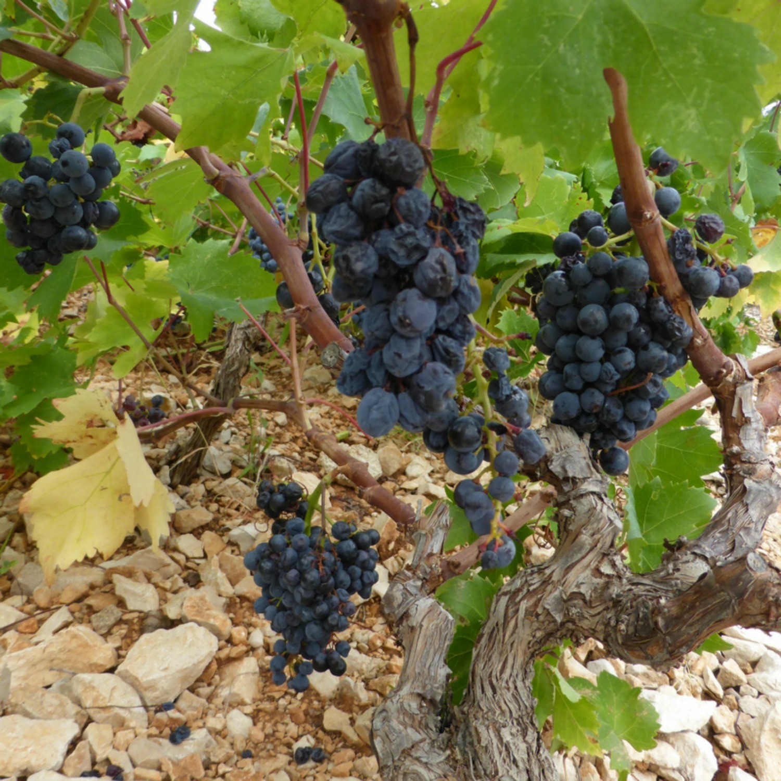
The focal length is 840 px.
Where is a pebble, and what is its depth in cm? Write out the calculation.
Location: (167, 662)
Edges: (129, 683), (213, 635)
Apparent span = √((213 - 129)² + (683 - 635)²) = 97 px
Actual span ≈ 8.1 cm
Distance from the camera = focal length · actual span / apparent span = 840 · 8.1 / 97 = 70.1 cm
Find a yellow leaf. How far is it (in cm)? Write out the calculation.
Location: (93, 489)
Edges: (51, 581), (110, 404)
Apparent span = √((110 - 51)² + (581 - 404)²) = 187 px
Actual span ≈ 13.7 cm
Distance from the camera = focal length · actual span / apparent span = 840 · 13.7 / 187 = 61.5 cm
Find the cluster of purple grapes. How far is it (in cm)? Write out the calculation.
Location: (416, 313)
Edges: (351, 141), (504, 563)
Apparent span = √((504 - 351)² + (563 - 141)²) = 449 px
Actual span ≈ 21.4 cm
Distance from the camera = focal length · actual span / apparent span = 840 · 21.4 / 449 = 40.0 cm
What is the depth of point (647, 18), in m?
0.379
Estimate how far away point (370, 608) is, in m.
0.819
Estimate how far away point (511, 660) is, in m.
0.565
